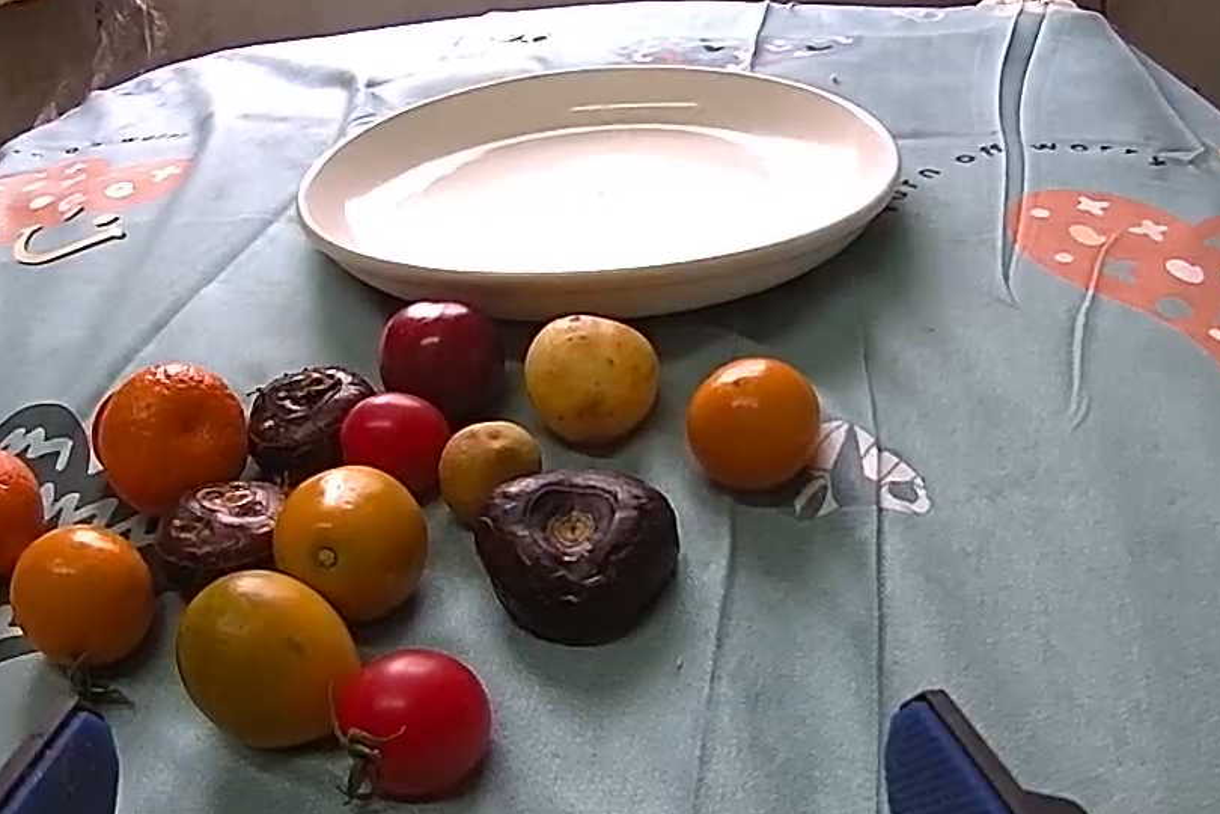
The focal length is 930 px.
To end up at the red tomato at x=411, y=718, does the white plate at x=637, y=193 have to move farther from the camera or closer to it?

Closer.

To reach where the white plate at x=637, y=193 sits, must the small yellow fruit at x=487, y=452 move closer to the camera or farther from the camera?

Farther.

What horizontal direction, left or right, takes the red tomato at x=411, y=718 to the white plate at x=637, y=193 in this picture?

Right.

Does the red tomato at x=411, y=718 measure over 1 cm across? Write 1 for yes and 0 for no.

1

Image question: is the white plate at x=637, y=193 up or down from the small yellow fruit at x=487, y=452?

Up.

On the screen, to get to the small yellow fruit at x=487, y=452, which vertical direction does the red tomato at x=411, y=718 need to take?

Up.

